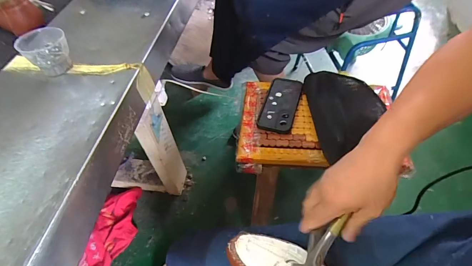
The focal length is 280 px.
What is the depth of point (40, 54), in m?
0.405
